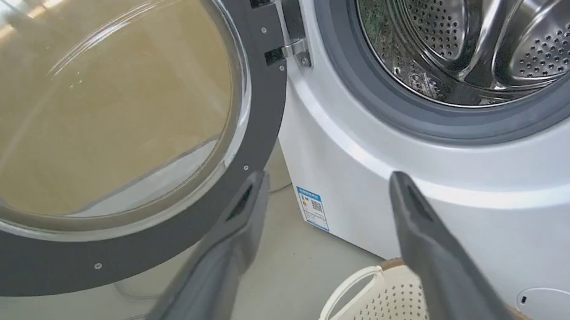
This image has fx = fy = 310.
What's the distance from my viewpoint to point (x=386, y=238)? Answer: ~53.6 centimetres
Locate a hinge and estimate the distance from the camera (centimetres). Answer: (x=290, y=17), 42.5 centimetres
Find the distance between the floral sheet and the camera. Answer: I can't spot any floral sheet.
